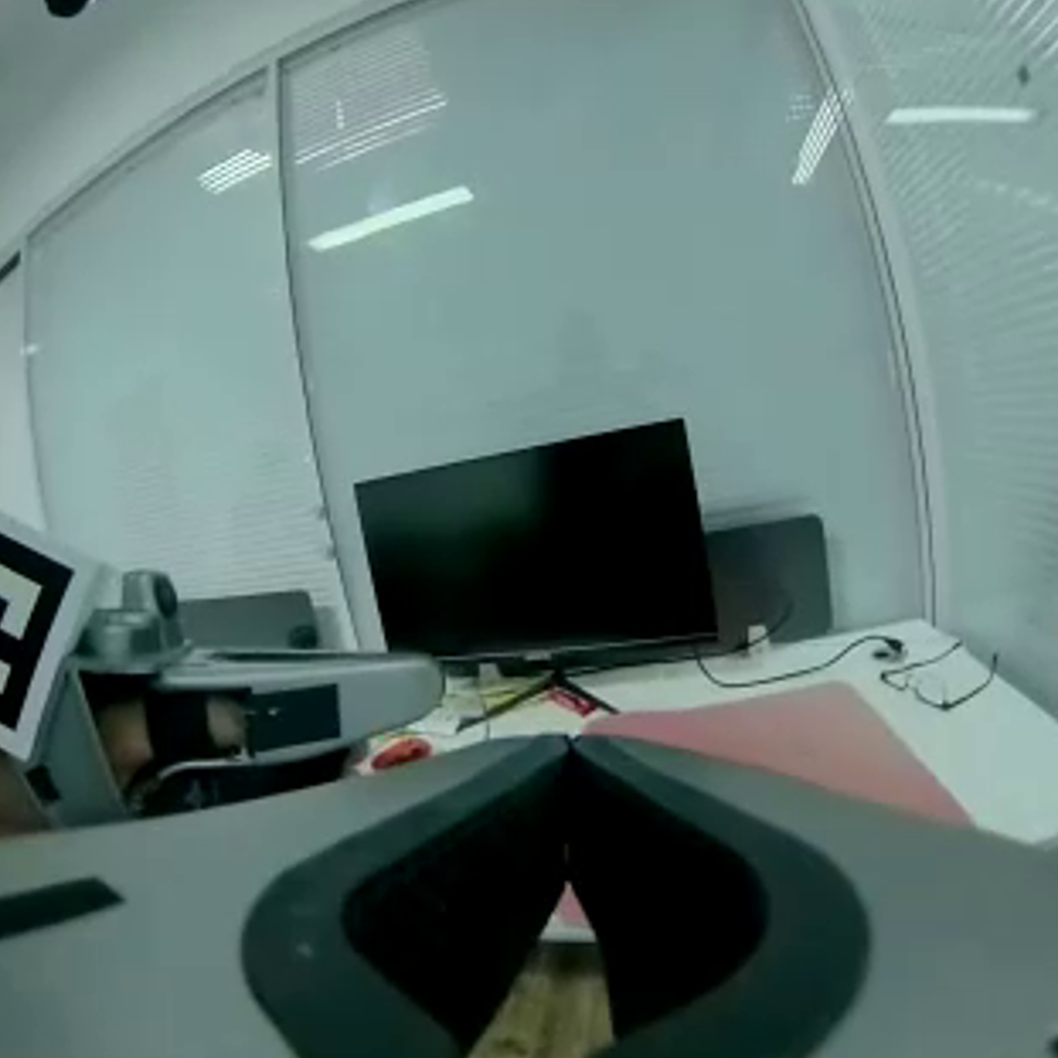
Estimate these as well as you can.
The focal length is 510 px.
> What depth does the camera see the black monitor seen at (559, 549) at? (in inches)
33.5 in, roughly.
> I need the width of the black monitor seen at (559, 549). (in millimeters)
I'd say 370 mm.
